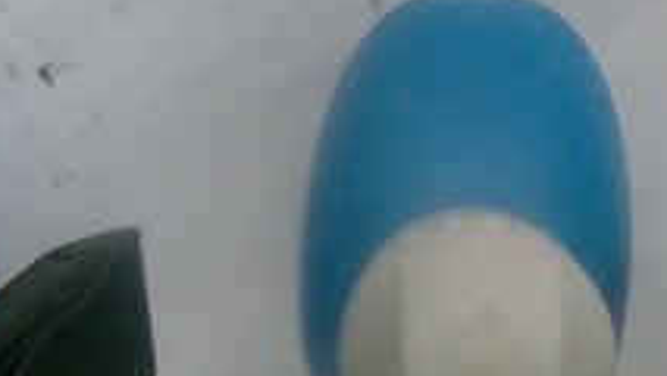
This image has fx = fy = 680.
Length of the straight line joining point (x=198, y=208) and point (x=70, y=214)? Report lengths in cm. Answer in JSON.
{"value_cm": 5.3}
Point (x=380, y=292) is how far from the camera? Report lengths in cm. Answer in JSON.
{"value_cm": 7.7}
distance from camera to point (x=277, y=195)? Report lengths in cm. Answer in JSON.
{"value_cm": 27.1}
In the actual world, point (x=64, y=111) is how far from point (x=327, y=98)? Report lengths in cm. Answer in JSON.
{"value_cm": 10.5}
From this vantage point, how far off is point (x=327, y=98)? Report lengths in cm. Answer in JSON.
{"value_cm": 26.5}
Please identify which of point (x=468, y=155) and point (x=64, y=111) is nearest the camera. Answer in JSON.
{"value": "point (x=468, y=155)"}
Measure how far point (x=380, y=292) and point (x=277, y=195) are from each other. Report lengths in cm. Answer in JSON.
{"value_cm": 19.6}
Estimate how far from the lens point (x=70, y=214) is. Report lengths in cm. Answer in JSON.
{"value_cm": 28.1}
